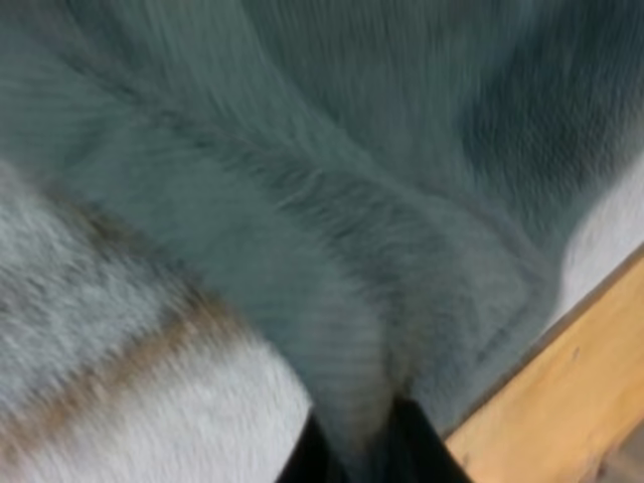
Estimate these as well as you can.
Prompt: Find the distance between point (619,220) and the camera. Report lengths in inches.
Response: 9.8 inches

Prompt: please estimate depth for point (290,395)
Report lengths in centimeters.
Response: 17.3 centimeters

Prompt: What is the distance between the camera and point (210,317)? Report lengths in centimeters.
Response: 14.8 centimeters

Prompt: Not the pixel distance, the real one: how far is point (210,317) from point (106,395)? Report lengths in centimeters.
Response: 2.9 centimeters

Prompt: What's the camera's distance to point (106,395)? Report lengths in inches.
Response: 5.5 inches

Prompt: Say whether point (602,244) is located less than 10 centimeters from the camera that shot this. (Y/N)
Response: N

